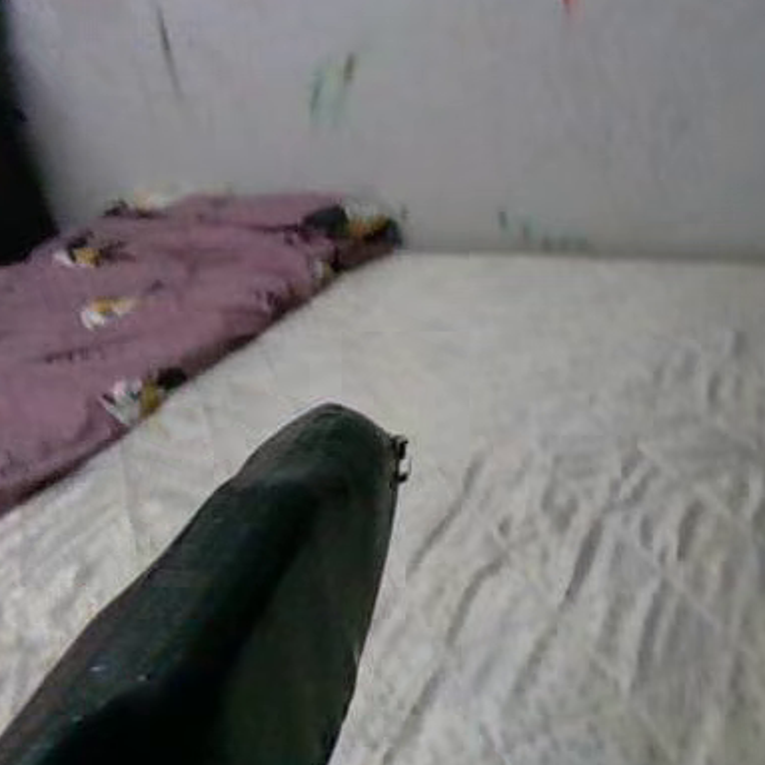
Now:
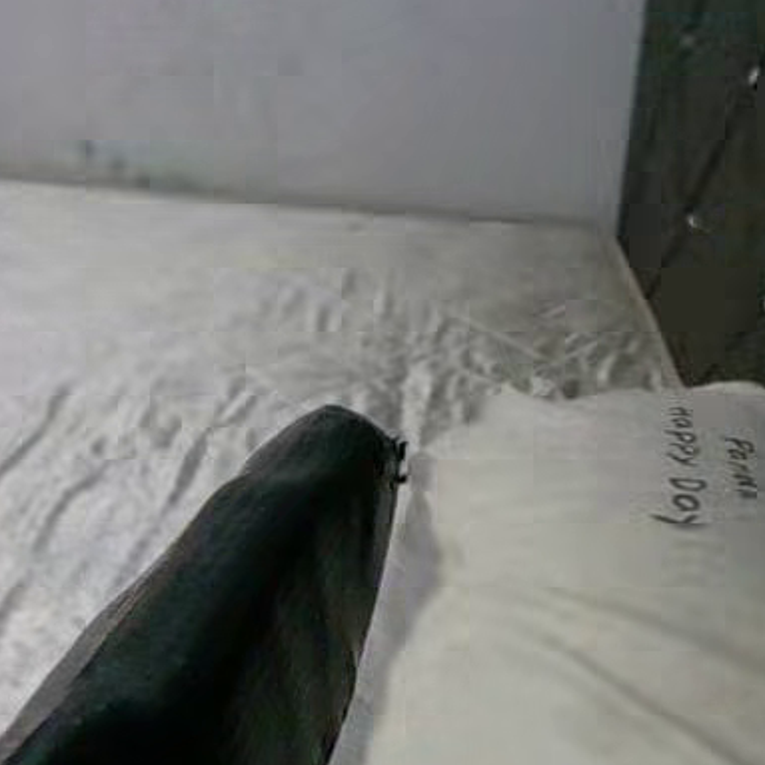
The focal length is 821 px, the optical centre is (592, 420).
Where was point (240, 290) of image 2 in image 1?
[632, 355]
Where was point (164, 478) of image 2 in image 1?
[562, 567]
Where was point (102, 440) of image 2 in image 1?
[508, 519]
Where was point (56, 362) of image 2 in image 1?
[472, 433]
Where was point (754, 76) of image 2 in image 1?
out of view
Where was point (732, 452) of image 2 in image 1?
out of view
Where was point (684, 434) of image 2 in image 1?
out of view
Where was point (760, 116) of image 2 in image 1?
out of view
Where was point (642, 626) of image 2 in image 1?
out of view
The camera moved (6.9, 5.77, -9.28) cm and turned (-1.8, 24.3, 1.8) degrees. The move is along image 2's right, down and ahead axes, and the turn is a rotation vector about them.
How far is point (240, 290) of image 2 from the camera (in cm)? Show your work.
Same point in image 1: (632, 355)
Lens distortion: small
Corrected for the turn = (632, 355) rotated by (1.8, -24.3, -1.8) degrees = (265, 327)
Shift in y = 327 - 290 = 37 px
Pixels from centre = 327 - 420 = -93 px
Depth = (focal length · move down - pixels from centre · move ahead) / shift = (821 · 5.77 - (-93) · (-9.28)) / 37 = (4737.17 - 863.04) / 37 = 3874.13 / 37 = 104.7 cm
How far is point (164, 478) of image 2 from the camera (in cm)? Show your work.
Same point in image 1: (562, 567)
Lens distortion: small
Corrected for the turn = (562, 567) rotated by (1.8, -24.3, -1.8) degrees = (191, 562)
Shift in y = 562 - 478 = 84 px
Pixels from centre = 562 - 420 = 142 px
Depth = (focal length · move down - pixels from centre · move ahead) / shift = (821 · 5.77 - 142 · (-9.28)) / 84 = (4737.17 - (-1317.76)) / 84 = 6054.93 / 84 = 72.1 cm
